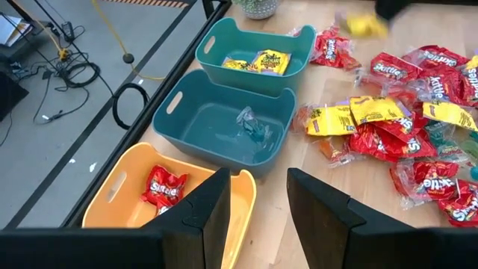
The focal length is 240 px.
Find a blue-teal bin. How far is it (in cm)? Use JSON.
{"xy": [199, 127], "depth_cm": 44.9}
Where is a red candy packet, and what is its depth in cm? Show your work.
Pixel: (165, 185)
Endpoints: (159, 206), (169, 172)
Apparent span = √((169 - 159)² + (206 - 172)²) = 35 px
Physical span ≈ 5.5 cm
Distance from the camera = focal length · physical span / apparent span = 240 · 5.5 / 35 = 37.7 cm
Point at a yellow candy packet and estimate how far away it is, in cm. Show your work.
Pixel: (372, 108)
Endpoints: (351, 111), (402, 104)
Apparent span = √((402 - 351)² + (111 - 104)²) = 51 px
Physical span ≈ 8.0 cm
Distance from the camera = focal length · physical span / apparent span = 240 · 8.0 / 51 = 37.6 cm
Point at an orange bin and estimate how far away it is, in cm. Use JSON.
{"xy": [116, 209], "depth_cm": 34.8}
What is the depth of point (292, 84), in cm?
40.7
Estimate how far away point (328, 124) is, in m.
0.40
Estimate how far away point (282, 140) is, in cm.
32.5
